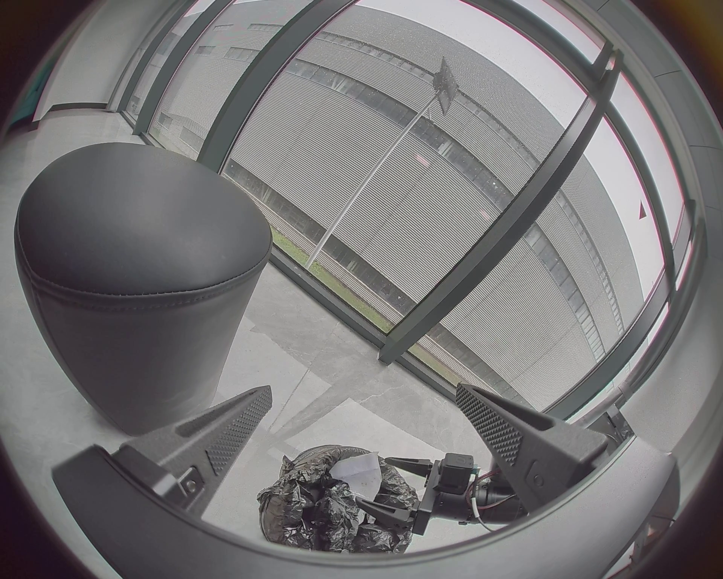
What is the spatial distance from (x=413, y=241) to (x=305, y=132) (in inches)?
29.88

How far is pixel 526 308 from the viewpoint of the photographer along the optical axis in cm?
82.1

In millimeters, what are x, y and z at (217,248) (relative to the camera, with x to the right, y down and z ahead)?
(-119, -35, 136)

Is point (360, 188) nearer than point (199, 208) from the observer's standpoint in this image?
No

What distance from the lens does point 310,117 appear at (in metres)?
0.746

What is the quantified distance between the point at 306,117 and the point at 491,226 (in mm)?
1031

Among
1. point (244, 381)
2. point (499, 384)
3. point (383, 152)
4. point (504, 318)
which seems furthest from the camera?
point (499, 384)

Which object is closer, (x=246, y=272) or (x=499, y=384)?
(x=246, y=272)

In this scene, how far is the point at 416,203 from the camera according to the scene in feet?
2.649

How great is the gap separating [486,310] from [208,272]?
106.2cm

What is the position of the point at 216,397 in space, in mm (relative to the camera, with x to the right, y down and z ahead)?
(-365, 270, 380)

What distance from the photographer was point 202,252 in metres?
0.121

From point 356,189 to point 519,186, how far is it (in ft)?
2.510

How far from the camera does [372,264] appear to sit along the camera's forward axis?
37.50 inches

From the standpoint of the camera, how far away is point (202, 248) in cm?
12.3

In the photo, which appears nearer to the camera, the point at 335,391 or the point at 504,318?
the point at 335,391

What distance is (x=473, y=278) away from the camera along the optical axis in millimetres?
725

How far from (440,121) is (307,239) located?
852mm

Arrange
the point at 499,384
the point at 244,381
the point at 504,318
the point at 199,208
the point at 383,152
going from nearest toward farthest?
the point at 199,208
the point at 244,381
the point at 383,152
the point at 504,318
the point at 499,384

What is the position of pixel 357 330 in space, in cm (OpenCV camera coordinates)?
(-2.3, 20.8, 100.0)

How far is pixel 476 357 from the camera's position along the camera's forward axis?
987 mm

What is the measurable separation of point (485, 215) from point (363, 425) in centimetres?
99.1

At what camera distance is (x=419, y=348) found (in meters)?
1.046
